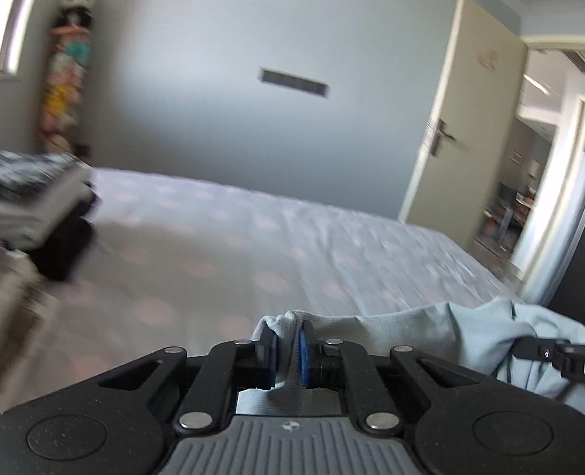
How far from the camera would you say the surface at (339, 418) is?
about 6.2 centimeters

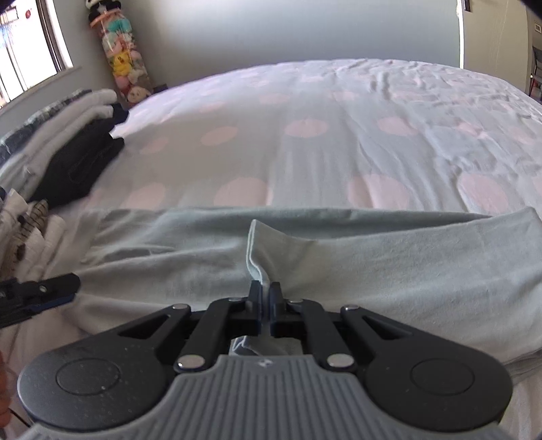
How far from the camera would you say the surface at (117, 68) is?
about 142.5 centimeters

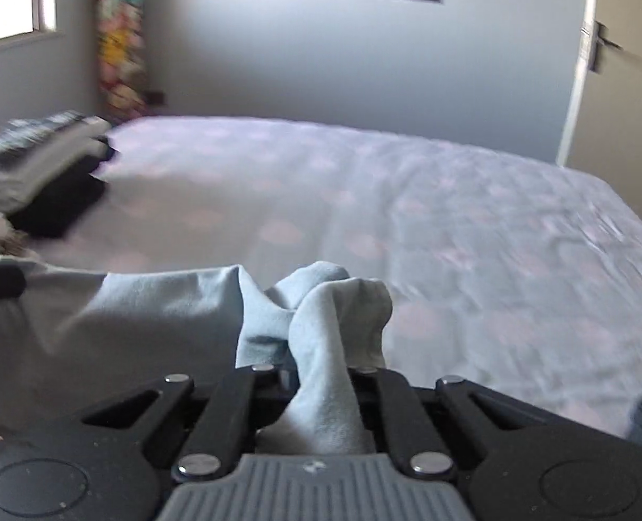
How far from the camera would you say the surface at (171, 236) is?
about 67.1 centimeters

